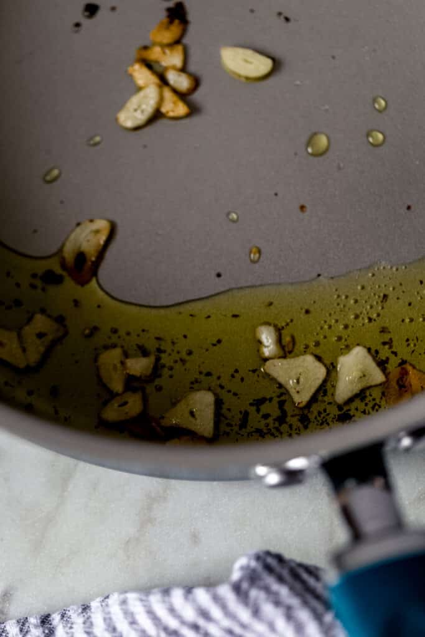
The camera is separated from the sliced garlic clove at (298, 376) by 13 in.
